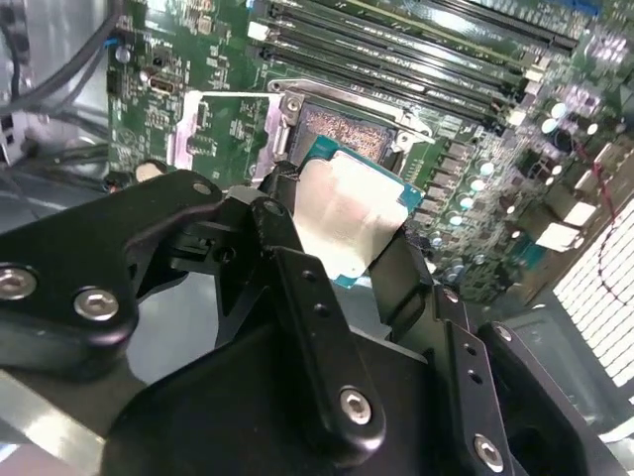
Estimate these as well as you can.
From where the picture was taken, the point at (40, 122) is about 10.2 in away.
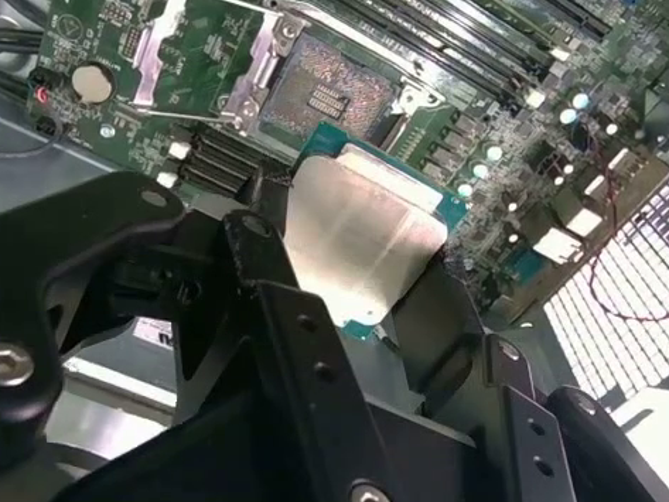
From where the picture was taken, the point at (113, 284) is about 3.8 in away.
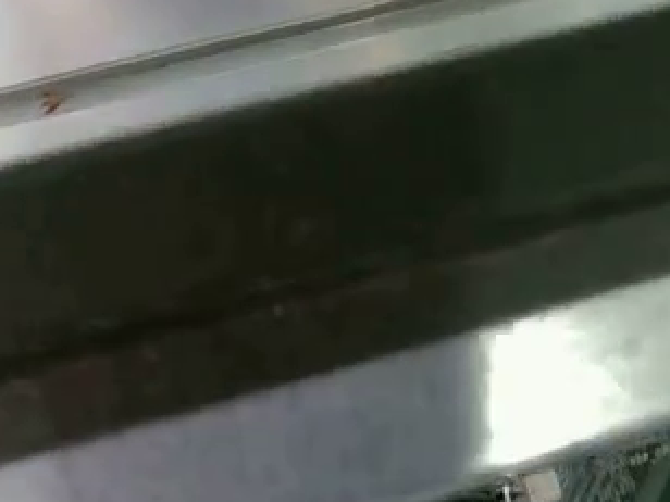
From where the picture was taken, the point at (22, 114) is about 8.2 in away.
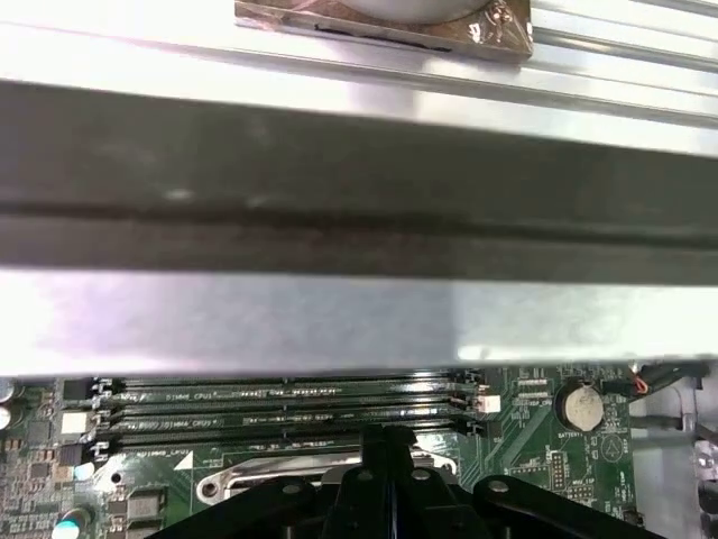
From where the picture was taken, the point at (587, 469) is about 7.9 in away.
